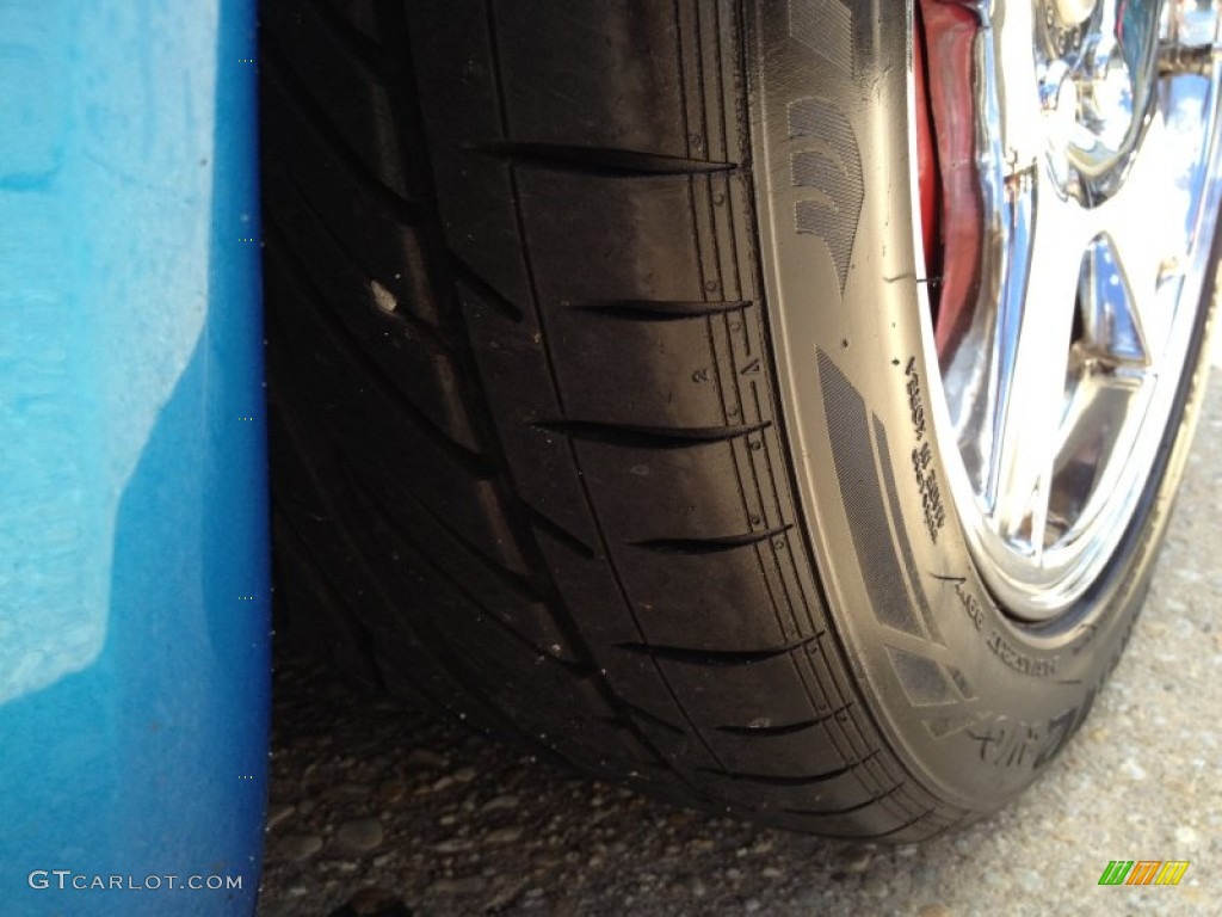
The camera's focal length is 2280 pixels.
- Which is at a greater distance from the camera, the tread groove @ (598,160) or the polished alloy wheel spoke @ (1030,371)?
- The polished alloy wheel spoke.
- wondering how long the tread groove @ (598,160) is
- 2.6 in.
- I want to know how far the polished alloy wheel spoke @ (1030,371) is from the tread groove @ (598,160).
- 11.1 in.
